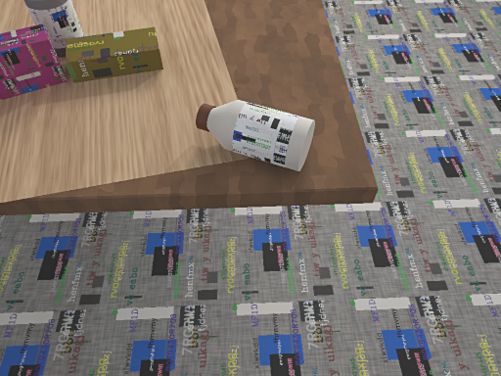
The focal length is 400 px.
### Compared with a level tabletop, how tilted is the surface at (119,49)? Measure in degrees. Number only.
1

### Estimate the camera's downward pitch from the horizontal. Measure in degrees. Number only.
52

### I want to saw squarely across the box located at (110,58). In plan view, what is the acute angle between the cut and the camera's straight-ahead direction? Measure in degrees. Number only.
15

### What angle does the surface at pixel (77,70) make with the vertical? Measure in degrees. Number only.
0

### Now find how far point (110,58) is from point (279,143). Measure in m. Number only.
0.276

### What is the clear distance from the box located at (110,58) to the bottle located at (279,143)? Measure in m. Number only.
0.135

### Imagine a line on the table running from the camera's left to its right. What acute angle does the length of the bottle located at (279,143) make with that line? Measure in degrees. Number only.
22

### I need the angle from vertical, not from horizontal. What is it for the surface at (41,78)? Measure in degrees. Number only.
0

